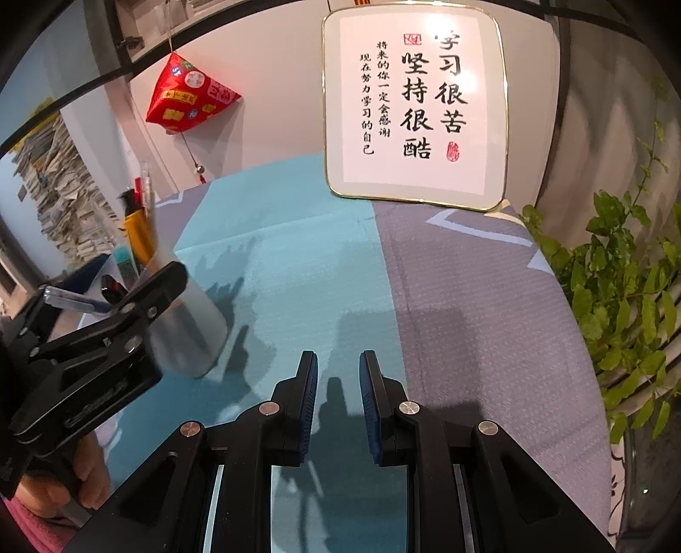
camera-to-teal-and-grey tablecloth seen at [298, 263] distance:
22.9 cm
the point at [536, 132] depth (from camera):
43.4 cm
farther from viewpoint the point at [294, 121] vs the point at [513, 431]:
The point at [294, 121]
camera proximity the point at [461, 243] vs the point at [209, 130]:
The point at [461, 243]
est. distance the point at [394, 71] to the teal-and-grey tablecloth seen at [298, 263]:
22.0 cm
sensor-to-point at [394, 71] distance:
19.1 cm
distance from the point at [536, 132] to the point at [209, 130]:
82.5 cm
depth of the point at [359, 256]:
22.2 cm
